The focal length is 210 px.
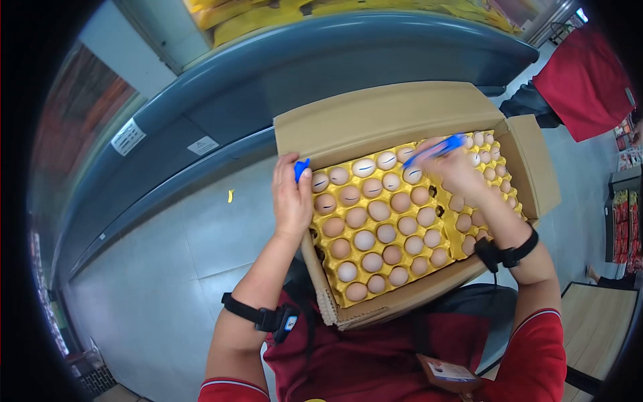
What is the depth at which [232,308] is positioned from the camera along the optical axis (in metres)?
0.24

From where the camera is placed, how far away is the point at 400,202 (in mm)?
441

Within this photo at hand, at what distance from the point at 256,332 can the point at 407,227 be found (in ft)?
1.18

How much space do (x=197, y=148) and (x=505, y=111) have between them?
1.05 meters

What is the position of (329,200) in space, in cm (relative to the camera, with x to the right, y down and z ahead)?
(-2.7, -1.8, 42.1)

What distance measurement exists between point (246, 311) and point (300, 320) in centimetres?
20.1

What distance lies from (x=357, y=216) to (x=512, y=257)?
1.028 ft

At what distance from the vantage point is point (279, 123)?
0.41 meters

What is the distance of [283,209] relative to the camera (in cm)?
30.6

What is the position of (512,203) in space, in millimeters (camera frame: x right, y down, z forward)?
(487, -19, 442)

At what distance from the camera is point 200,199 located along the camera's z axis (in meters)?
0.71

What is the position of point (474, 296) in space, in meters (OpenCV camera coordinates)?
(0.272, 0.177, 0.333)

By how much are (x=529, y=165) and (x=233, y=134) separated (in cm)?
78.4

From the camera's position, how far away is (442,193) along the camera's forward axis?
17.63 inches

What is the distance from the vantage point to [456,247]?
0.43 metres

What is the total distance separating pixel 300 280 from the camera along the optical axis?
0.42m

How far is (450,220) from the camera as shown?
0.44 metres

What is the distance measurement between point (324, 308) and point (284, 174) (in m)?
0.24
